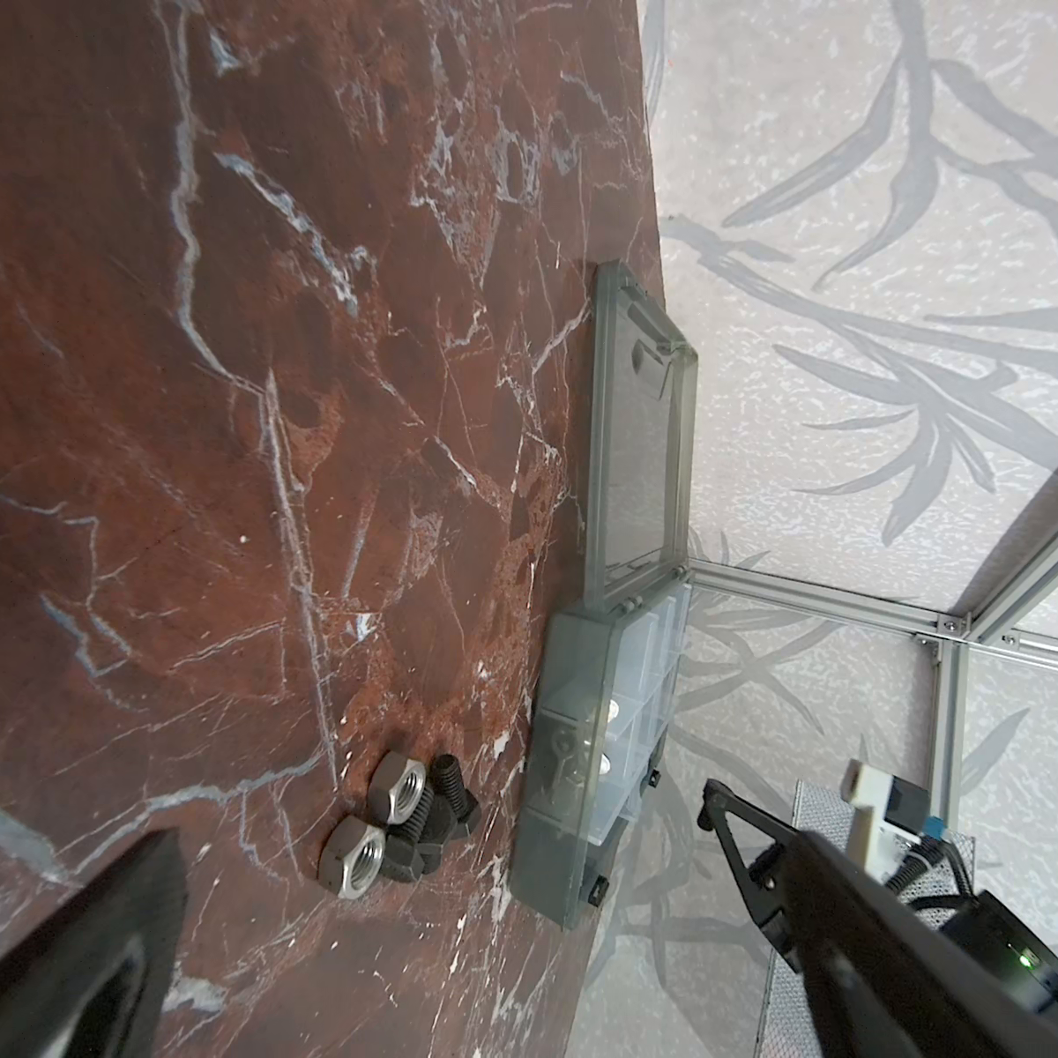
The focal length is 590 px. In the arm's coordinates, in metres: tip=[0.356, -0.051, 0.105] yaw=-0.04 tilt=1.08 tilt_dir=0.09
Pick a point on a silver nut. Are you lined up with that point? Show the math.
Silver nut: pixel (353, 853)
Spot straight below the gripper: (112, 693)
Gap right in the image ≈ 0.063 m
Gap up in the image ≈ -0.101 m
Image right, in the arm's axes = (cos(yaw), sin(yaw)) = (cos(-0.04), sin(-0.04)) = (0.999, -0.040)
Image up, in the arm's axes = (-sin(yaw), cos(yaw)) = (0.040, 0.999)
Move = gap right × image right + gap up × image up = 0.063 × (0.999, -0.040) + (-0.101) × (0.040, 0.999) = (0.059, -0.103) m
New position = tip + move = (0.356, -0.051) + (0.059, -0.103) = (0.415, -0.154) m
Length of the move = √(0.059² + (-0.103)²) = 0.119 m
Lined up (within 0.02 m)? 0.119 ≥ 0.02, so no
